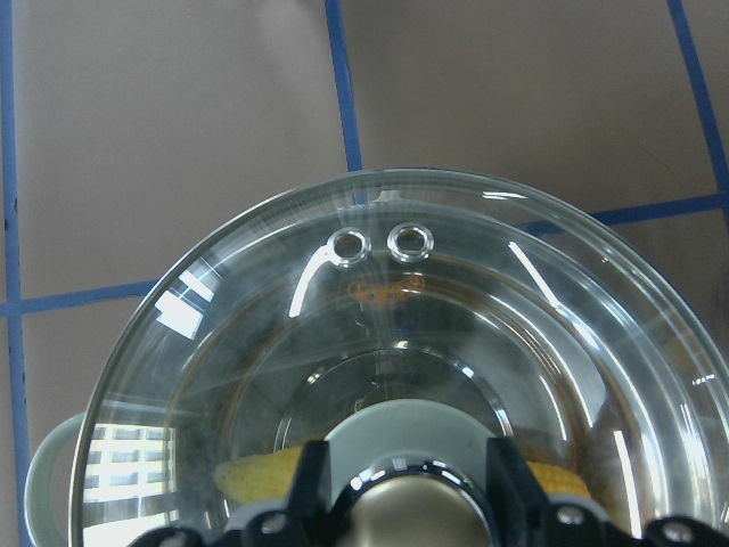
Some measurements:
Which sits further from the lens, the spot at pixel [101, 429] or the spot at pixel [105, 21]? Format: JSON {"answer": "spot at pixel [105, 21]"}
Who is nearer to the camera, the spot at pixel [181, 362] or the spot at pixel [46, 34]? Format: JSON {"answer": "spot at pixel [181, 362]"}
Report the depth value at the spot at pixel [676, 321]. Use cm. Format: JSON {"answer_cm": 20.5}
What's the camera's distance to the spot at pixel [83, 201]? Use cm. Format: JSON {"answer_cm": 36.7}
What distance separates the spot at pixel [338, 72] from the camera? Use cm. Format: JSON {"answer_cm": 37.1}
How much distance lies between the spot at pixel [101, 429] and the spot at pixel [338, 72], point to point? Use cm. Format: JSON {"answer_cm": 27.4}
